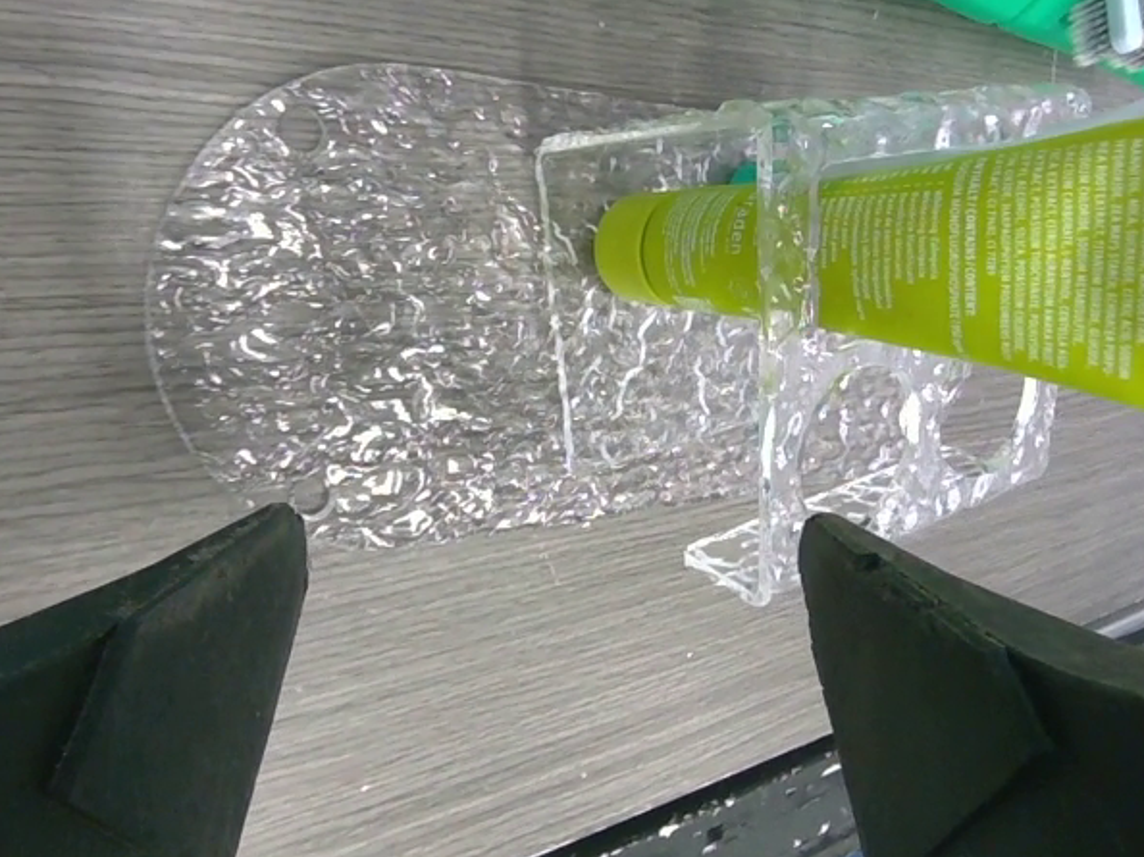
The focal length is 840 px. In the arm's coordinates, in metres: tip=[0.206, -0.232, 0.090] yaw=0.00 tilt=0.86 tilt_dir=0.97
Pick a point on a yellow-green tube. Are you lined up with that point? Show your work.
Yellow-green tube: at (1112, 259)
Going straight down, the gripper lands at: (394, 454)
Error right in the image: about 0.060 m
Error up in the image: about 0.048 m
Image right, in the arm's axes = (cos(yaw), sin(yaw)) = (cos(0.00), sin(0.00)) = (1.000, 0.000)
Image up, in the arm's axes = (-sin(yaw), cos(yaw)) = (0.000, 1.000)
Move = error right * image right + error up * image up = 0.060 * (1.000, 0.000) + 0.048 * (0.000, 1.000) = (0.060, 0.048) m
New position = tip + move = (0.206, -0.232) + (0.060, 0.048) = (0.266, -0.184) m
Length of the move = sqrt(0.060^2 + 0.048^2) = 0.077 m
Lined up (within 0.02 m)? 0.077 >= 0.02, so no
